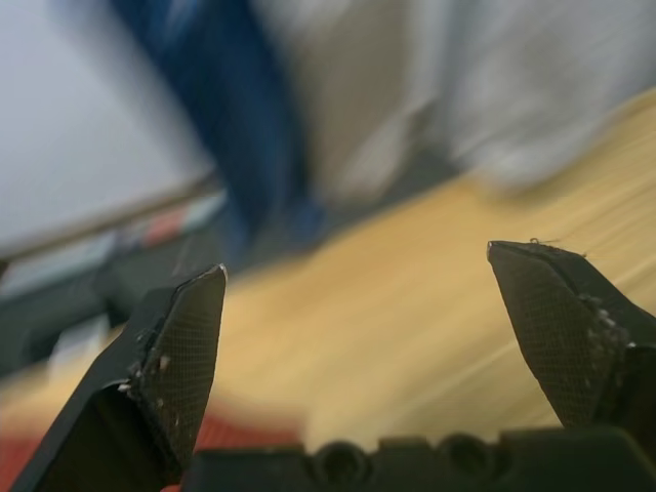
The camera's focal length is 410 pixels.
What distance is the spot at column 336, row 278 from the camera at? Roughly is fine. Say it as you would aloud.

Twenty-two centimetres

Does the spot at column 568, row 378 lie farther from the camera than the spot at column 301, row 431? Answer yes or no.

No

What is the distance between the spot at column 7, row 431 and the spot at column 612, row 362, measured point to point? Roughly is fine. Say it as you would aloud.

Twenty-two centimetres

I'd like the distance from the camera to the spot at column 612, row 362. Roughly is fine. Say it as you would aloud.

Six centimetres

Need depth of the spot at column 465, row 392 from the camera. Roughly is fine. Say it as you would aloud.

Eighteen centimetres

